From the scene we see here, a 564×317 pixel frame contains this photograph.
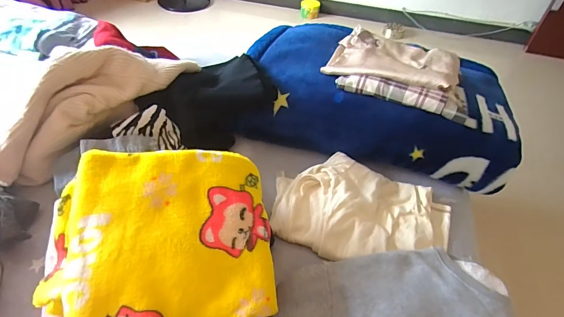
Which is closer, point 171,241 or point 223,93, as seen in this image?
point 171,241

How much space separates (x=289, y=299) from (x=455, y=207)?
44.1cm

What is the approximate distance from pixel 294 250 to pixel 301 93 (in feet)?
1.16

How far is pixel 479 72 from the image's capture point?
938 mm

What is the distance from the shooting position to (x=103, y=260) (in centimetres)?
44.0

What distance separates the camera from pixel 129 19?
234.8 centimetres

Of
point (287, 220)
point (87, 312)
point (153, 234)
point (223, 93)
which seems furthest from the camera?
point (223, 93)

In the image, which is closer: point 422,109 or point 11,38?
point 422,109

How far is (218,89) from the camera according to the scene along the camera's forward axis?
766 mm

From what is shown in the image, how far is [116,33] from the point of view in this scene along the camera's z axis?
950 millimetres

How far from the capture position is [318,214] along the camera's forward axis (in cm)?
69.4

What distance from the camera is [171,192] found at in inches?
19.58

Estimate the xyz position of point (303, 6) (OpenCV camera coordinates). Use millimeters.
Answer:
(161, -1155, 2565)

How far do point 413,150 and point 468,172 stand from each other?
0.414ft

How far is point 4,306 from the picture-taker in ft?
1.86

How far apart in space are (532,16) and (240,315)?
8.906 ft

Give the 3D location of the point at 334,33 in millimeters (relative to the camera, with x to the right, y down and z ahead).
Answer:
(153, -365, 984)

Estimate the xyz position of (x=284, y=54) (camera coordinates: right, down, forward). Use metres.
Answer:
(0.005, -0.263, 0.859)

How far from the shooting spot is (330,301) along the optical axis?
50.5cm

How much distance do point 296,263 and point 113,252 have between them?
1.051 ft

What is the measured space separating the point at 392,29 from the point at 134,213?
2.40 m

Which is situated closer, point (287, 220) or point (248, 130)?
point (287, 220)

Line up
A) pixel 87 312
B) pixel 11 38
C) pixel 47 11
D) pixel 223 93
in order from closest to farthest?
pixel 87 312
pixel 223 93
pixel 11 38
pixel 47 11
